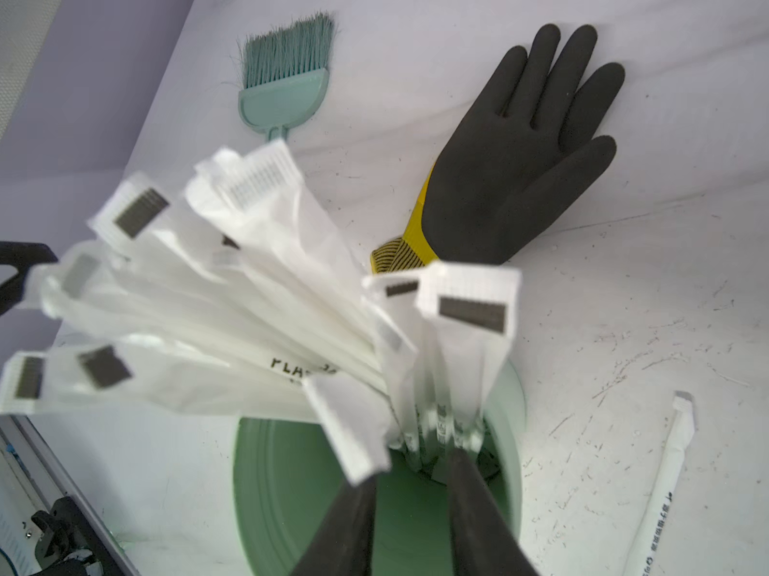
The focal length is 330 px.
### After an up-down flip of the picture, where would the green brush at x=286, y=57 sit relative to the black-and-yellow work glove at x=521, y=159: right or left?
Left.

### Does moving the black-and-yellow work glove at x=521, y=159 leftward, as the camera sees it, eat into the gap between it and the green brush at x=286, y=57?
Yes.

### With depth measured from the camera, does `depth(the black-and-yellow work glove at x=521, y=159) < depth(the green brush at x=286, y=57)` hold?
Yes.

